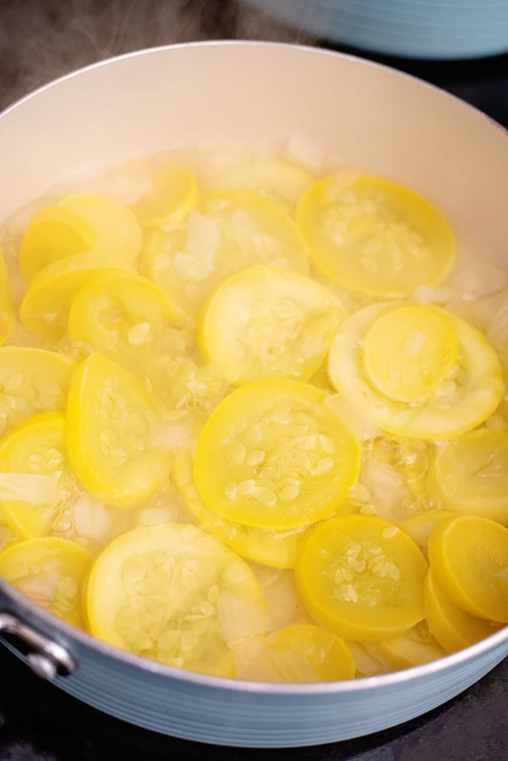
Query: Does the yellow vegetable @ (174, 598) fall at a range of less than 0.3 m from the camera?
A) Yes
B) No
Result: B
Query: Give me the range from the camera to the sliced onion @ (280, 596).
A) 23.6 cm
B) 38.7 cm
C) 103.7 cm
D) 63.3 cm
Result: B
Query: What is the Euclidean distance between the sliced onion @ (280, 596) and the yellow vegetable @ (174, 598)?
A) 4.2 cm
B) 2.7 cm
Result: A
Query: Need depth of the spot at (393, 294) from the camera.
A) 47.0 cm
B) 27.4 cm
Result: A
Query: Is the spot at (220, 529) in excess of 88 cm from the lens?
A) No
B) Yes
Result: A
